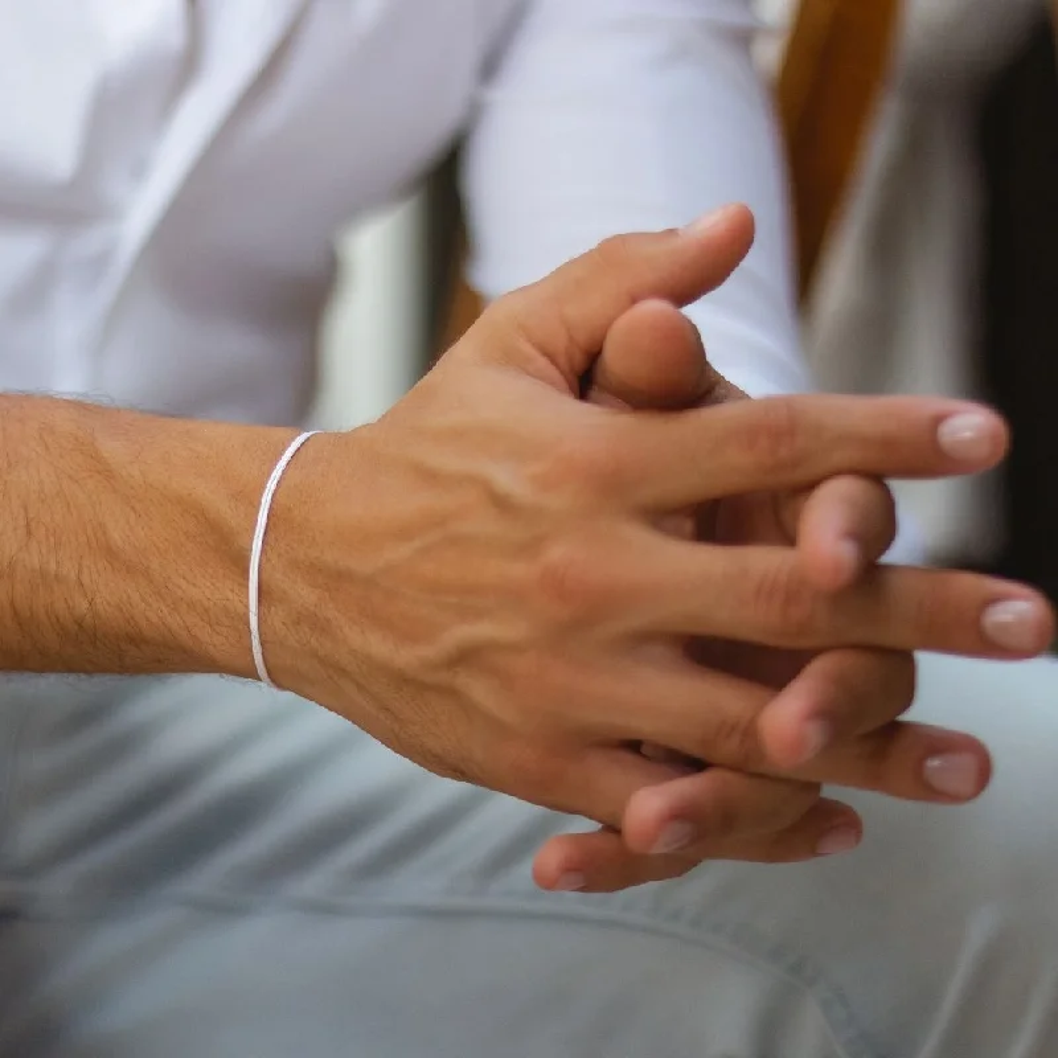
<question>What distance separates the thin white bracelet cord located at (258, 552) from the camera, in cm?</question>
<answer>50.8 centimetres</answer>
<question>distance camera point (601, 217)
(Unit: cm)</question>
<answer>67.1 centimetres</answer>
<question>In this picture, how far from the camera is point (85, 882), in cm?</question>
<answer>58.9 centimetres</answer>
